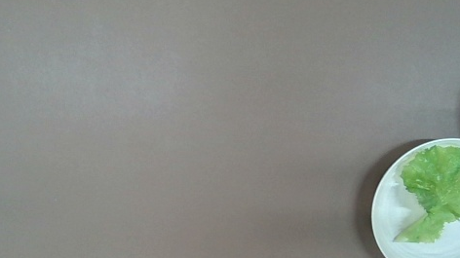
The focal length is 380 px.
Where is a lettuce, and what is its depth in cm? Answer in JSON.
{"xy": [446, 186], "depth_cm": 56.2}
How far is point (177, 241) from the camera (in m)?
0.615
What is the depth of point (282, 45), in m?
0.568
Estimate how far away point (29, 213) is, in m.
0.615
